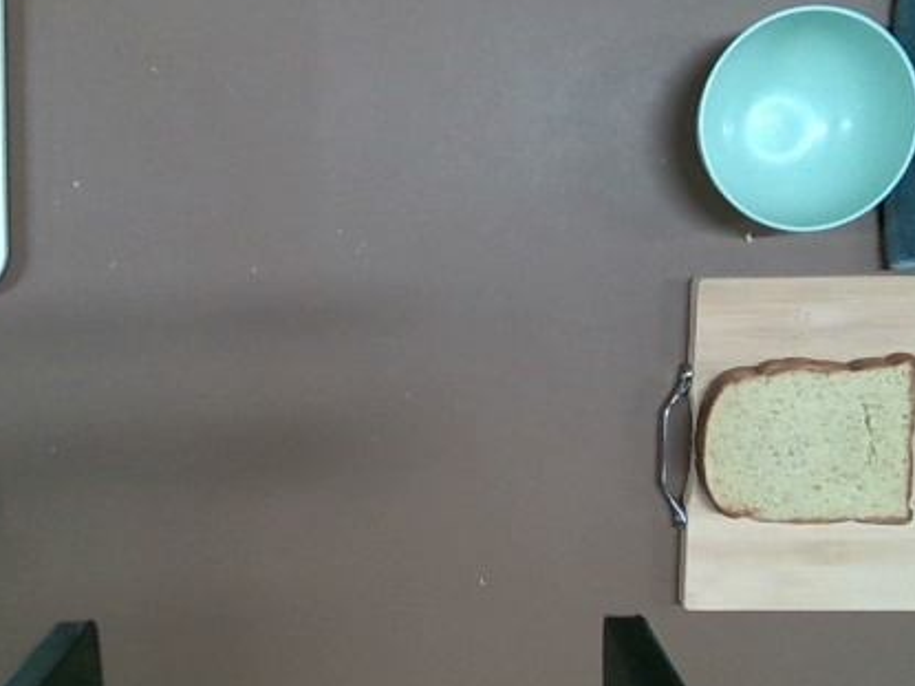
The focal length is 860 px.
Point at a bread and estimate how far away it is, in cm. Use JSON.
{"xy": [799, 437], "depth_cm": 56.6}
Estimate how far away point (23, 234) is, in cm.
59.0
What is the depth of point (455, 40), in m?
0.562
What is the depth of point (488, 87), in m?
0.566
